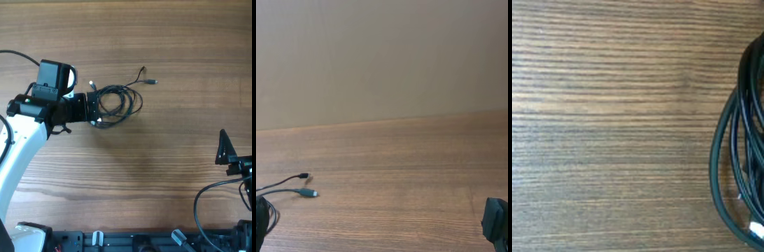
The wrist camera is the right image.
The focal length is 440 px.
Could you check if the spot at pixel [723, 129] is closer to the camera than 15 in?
Yes.
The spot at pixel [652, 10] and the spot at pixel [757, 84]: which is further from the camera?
The spot at pixel [652, 10].
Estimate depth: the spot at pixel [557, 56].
8.6 in.
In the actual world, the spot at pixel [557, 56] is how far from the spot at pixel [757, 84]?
3.6 in.
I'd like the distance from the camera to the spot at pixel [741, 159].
8.2 in.
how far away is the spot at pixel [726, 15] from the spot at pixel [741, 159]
2.7 in.
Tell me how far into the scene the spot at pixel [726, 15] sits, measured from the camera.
8.4 in.
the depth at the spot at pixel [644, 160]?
8.4 in.
